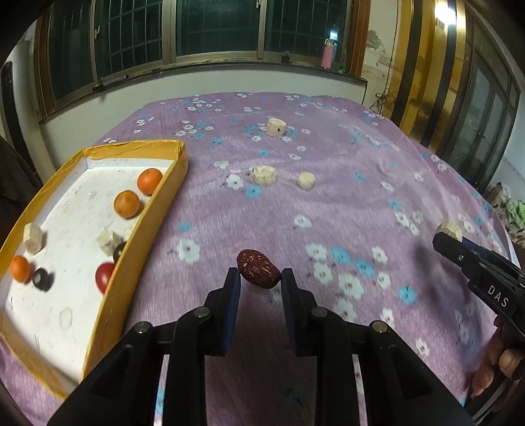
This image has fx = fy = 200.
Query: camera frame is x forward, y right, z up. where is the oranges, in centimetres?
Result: (17.9, -14.0, 1.8)
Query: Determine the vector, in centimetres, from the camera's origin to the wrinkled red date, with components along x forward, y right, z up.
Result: (11.4, -0.1, -2.7)
